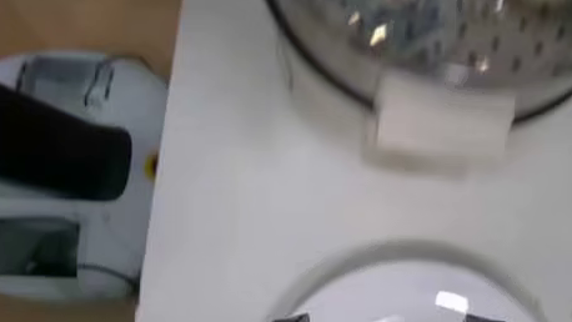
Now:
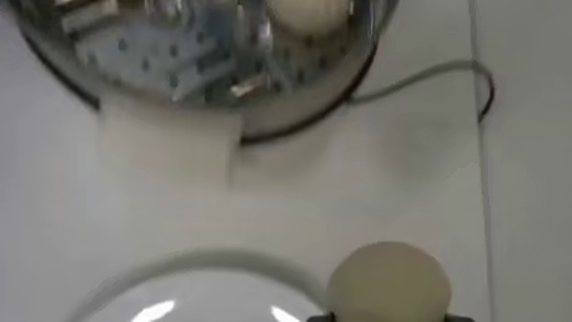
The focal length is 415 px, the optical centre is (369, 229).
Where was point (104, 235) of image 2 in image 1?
[310, 236]
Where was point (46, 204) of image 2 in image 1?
[259, 204]
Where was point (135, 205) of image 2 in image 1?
[337, 206]
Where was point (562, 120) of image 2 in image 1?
out of view
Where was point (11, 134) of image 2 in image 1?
[227, 136]
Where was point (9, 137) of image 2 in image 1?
[225, 140]
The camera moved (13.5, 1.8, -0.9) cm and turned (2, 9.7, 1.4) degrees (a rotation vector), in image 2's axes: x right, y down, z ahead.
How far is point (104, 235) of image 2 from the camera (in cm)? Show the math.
In image 1: (310, 236)
Lens distortion: small
Corrected for the turn = (310, 236) rotated by (-2, -9.7, -1.4) degrees = (236, 253)
Shift in x = 236 - 104 = 132 px
Pixels from centre = 236 - 369 = -133 px
Depth = (focal length * move right - pixels from centre * move ahead) / shift = (415 * 13.5 - (-133) * (-0.9)) / 132 = (5602.5 - 119.7) / 132 = 5482.8 / 132 = 41.5 cm
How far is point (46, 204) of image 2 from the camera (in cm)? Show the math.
In image 1: (259, 204)
Lens distortion: small
Corrected for the turn = (259, 204) rotated by (-2, -9.7, -1.4) degrees = (179, 221)
Shift in x = 179 - 46 = 133 px
Pixels from centre = 179 - 369 = -190 px
Depth = (focal length * move right - pixels from centre * move ahead) / shift = (415 * 13.5 - (-190) * (-0.9)) / 133 = (5602.5 - 171) / 133 = 5431.5 / 133 = 40.8 cm
